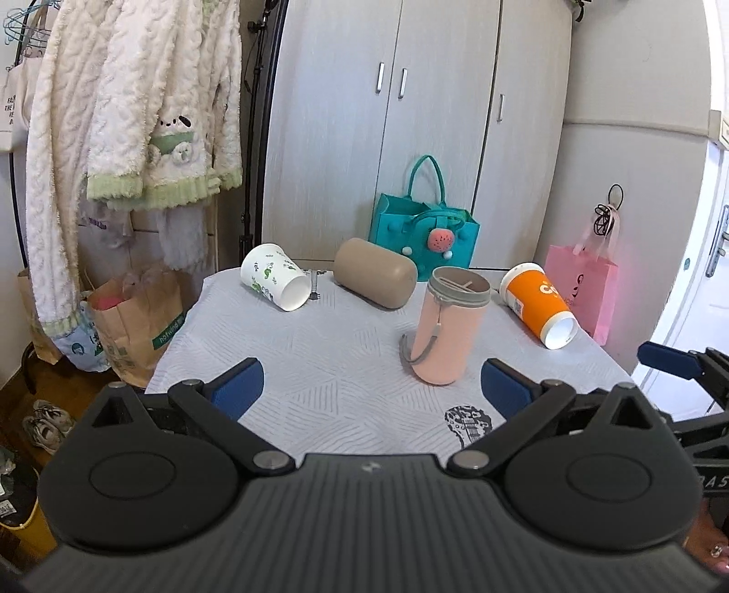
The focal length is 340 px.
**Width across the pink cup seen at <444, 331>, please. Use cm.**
Around 5.6 centimeters.

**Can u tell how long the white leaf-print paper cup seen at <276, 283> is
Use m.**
Around 0.101 meters.

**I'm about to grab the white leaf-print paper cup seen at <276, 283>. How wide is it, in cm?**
Around 5.9 centimeters.

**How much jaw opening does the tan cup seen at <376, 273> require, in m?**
Around 0.076 meters.

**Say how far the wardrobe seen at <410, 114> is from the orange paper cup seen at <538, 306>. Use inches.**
Around 29.6 inches.

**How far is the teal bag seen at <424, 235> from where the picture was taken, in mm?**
Around 907 millimeters.

